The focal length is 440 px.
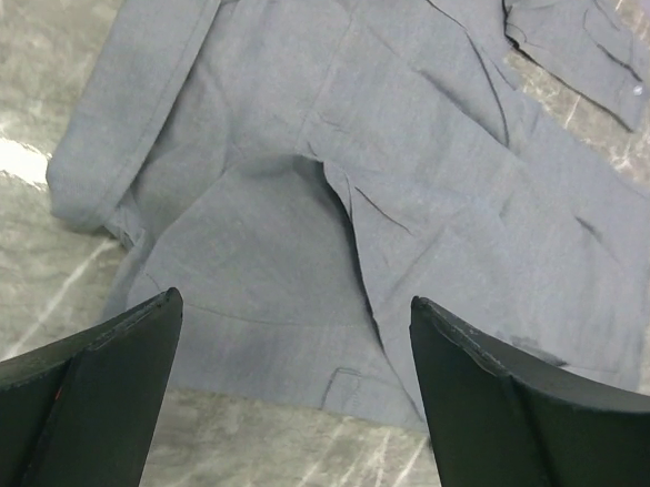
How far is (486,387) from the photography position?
0.281ft

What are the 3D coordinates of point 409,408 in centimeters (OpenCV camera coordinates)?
(6.8, 13.3, 34.8)

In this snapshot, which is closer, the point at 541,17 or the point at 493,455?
the point at 493,455

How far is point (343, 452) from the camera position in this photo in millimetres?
315

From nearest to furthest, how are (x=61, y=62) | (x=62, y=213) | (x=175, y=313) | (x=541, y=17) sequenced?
(x=175, y=313) → (x=62, y=213) → (x=61, y=62) → (x=541, y=17)

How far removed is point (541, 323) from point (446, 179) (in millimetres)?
193

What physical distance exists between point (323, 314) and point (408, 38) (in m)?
0.22

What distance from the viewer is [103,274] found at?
23.1 centimetres

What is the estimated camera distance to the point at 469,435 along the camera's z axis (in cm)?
9.4

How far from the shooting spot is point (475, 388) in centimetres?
9.2

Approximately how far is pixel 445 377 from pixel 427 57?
12.02 inches

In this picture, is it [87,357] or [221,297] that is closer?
[87,357]

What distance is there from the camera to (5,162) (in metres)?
0.21

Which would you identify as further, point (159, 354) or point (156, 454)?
point (156, 454)

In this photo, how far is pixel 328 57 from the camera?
0.982 ft

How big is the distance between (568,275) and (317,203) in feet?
1.06

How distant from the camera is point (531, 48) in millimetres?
425

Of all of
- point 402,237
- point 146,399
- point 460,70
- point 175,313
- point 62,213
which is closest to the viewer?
point 146,399

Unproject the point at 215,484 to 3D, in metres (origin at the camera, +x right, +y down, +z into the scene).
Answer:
(-0.068, 0.150, 0.264)

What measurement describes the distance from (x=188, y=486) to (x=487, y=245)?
0.28 m

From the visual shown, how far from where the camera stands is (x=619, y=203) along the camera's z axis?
1.726ft

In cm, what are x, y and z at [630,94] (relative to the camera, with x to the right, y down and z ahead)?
(37.1, -18.1, 53.8)

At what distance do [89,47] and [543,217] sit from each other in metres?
0.41
